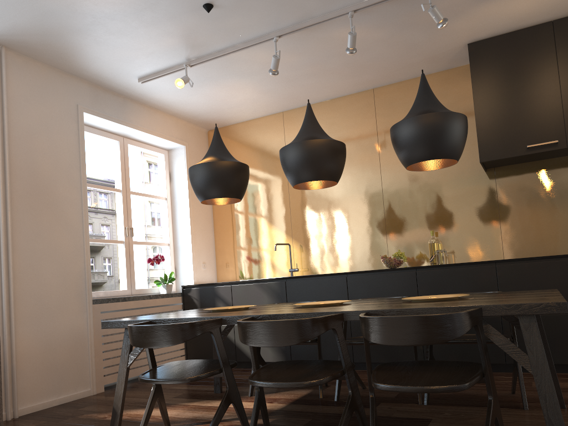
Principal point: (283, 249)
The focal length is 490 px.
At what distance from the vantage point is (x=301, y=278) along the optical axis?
470 cm

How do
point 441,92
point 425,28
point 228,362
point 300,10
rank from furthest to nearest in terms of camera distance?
point 441,92 > point 425,28 > point 300,10 > point 228,362

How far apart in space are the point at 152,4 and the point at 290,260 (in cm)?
287

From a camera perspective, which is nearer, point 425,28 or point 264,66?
point 425,28

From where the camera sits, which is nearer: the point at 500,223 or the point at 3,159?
the point at 3,159

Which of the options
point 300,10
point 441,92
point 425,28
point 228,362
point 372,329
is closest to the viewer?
point 372,329

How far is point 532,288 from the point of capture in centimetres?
377

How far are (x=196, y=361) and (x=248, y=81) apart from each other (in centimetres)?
294

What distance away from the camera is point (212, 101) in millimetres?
5166

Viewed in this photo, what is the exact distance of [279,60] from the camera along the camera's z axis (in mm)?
3912

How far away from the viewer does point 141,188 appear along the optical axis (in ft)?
73.0

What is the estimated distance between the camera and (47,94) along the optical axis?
409 centimetres

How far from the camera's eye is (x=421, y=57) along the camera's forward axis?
448 cm

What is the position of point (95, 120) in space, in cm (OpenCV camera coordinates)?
(-178, -122, 463)

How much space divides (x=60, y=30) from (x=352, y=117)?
2884 millimetres

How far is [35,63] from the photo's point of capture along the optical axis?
402 centimetres

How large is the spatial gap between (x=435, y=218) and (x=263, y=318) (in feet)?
9.45

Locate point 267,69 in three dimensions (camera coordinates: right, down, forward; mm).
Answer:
(-155, -1651, 4493)

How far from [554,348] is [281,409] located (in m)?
2.12

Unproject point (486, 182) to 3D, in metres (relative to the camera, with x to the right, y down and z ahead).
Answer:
(1.90, -0.63, 4.60)

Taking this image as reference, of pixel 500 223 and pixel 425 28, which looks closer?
pixel 425 28

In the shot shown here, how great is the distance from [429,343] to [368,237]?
3.31 meters

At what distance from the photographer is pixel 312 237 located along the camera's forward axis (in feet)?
17.7
